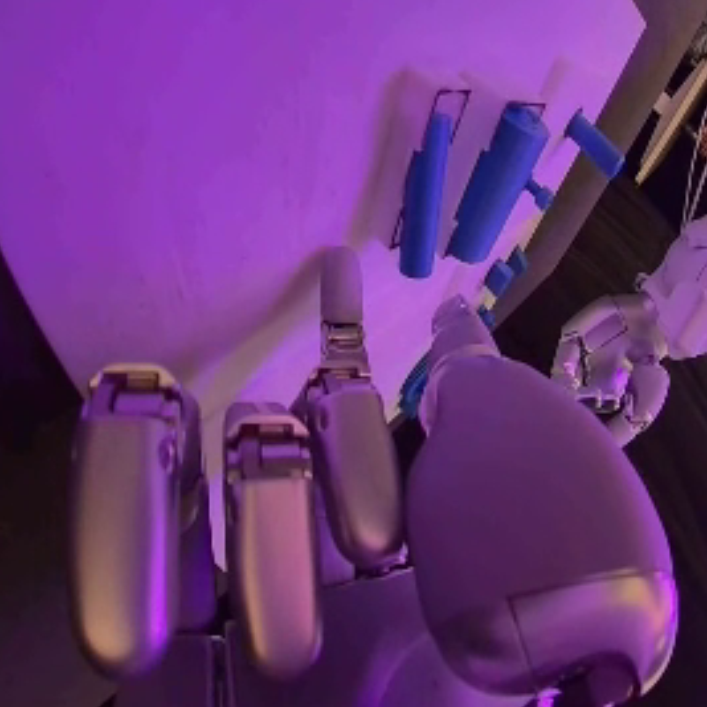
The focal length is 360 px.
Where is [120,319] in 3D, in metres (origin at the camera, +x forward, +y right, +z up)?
(0.087, -0.064, 0.008)

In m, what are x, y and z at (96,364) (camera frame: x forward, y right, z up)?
(0.088, -0.073, -0.002)

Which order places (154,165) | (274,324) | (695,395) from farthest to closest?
1. (695,395)
2. (274,324)
3. (154,165)

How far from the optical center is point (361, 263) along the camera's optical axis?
15.2 centimetres

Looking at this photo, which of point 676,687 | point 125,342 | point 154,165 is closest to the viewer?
point 154,165

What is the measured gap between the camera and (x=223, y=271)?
0.104 m

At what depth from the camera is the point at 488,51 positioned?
11.3 centimetres

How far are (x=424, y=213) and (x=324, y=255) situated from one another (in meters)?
0.039

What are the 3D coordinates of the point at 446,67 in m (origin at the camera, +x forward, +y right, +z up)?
(0.107, 0.030, 0.081)

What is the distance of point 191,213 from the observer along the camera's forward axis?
85 mm

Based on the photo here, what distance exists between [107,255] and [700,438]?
5.716ft

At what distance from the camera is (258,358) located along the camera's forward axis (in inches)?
5.69

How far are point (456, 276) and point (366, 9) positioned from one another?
7.36 inches

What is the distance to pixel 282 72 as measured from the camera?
76 millimetres

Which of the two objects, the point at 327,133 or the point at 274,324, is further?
the point at 274,324

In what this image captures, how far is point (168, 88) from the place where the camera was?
6.2 cm

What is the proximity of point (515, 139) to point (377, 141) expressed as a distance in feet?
0.175

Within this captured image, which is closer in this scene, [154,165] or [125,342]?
[154,165]

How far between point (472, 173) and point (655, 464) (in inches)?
49.13

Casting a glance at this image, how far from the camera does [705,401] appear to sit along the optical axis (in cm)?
108.9

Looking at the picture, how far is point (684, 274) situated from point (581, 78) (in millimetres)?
197

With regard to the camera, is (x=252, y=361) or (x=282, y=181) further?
(x=252, y=361)

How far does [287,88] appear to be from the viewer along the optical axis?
80mm
